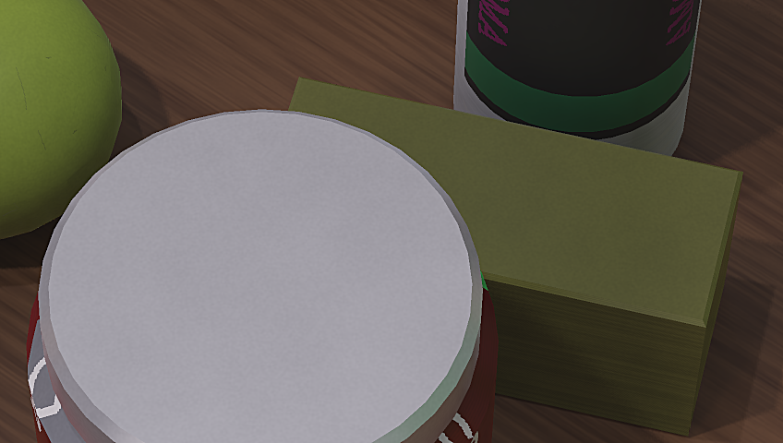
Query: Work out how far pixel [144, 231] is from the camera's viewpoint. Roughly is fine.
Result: approximately 64 centimeters
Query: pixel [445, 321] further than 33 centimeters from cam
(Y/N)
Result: Y
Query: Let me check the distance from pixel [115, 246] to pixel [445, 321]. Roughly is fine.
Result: approximately 6 centimeters
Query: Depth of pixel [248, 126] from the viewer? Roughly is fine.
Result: approximately 66 centimeters
